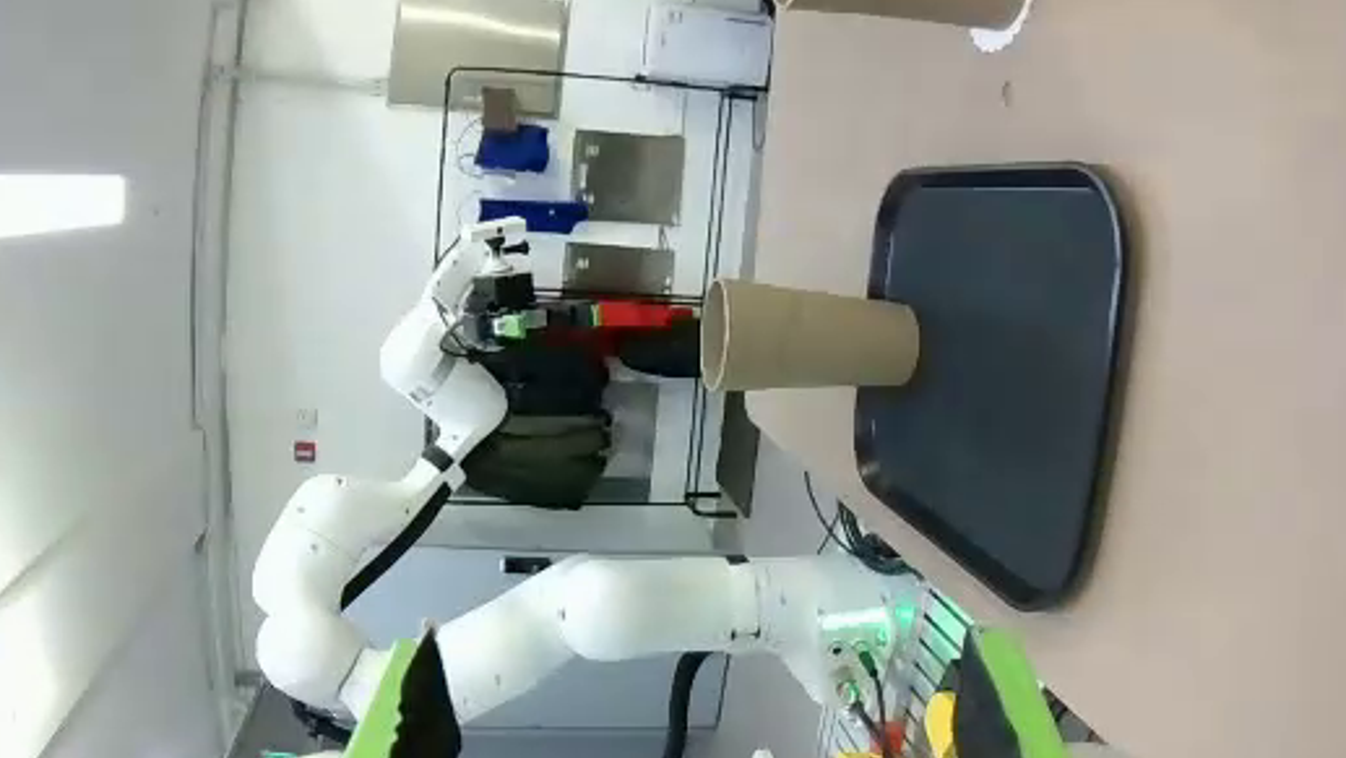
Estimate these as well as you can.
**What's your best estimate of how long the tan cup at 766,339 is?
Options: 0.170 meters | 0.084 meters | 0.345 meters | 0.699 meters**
0.170 meters

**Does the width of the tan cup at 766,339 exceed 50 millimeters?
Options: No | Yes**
Yes

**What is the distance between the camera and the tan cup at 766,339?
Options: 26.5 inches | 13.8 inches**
26.5 inches

